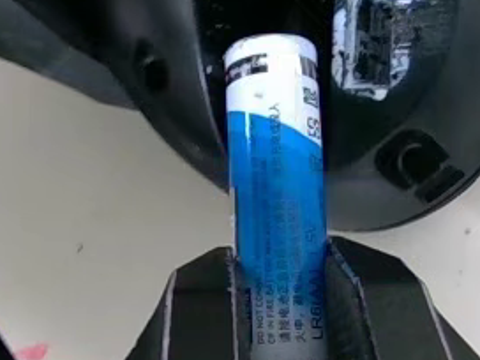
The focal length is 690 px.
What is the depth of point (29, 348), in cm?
16.4
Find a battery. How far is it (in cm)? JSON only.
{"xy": [274, 129], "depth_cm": 9.6}
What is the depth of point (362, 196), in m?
0.108
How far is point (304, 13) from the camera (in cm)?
9.9
